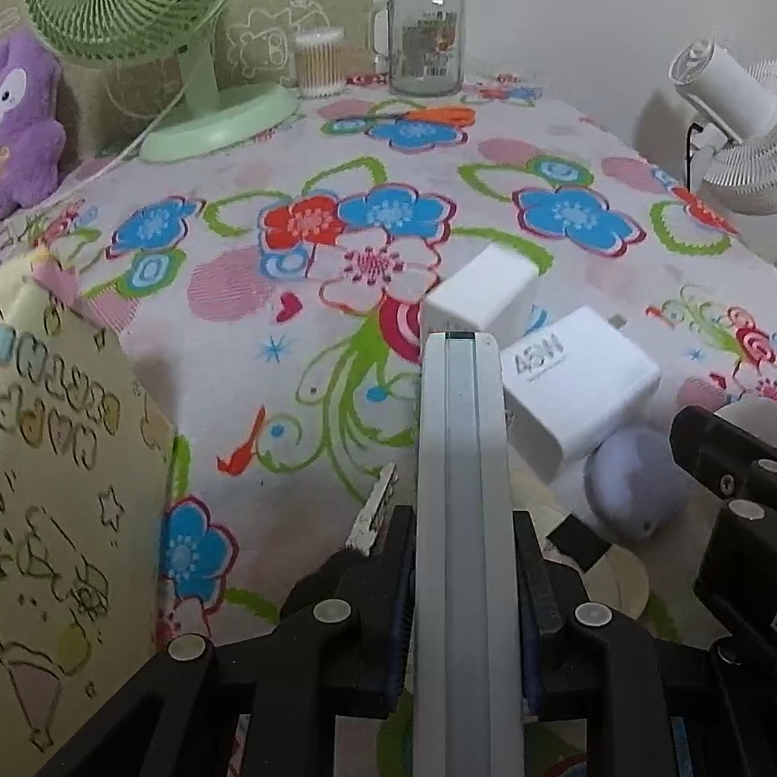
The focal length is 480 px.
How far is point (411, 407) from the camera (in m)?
0.186
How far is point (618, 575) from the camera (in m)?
0.139
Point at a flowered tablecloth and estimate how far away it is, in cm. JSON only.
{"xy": [374, 221], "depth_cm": 26.6}
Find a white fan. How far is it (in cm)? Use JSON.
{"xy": [762, 128], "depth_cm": 50.4}
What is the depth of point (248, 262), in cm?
24.2
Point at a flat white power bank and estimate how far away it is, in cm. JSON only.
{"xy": [467, 555], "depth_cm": 8.9}
